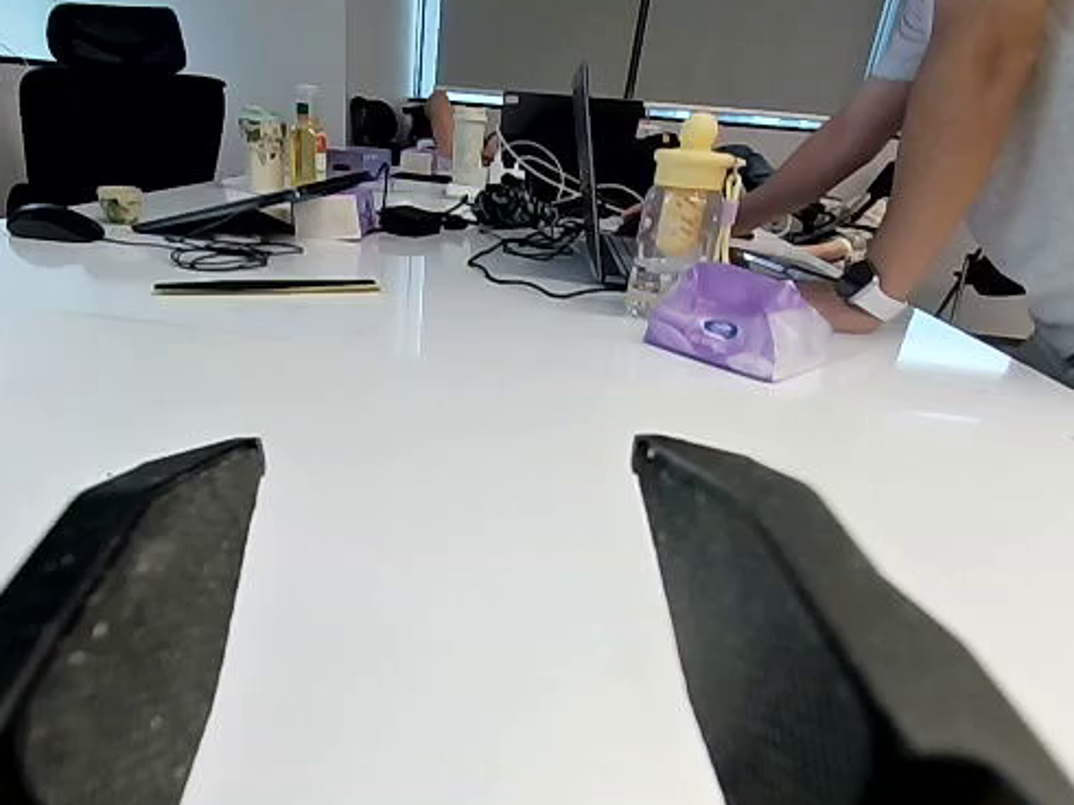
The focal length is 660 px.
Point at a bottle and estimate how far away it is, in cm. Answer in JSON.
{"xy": [685, 197], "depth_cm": 58.1}
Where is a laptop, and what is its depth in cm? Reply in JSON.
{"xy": [606, 252], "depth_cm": 75.3}
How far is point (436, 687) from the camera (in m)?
0.201
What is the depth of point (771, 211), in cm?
86.5
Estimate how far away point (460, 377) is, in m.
0.434
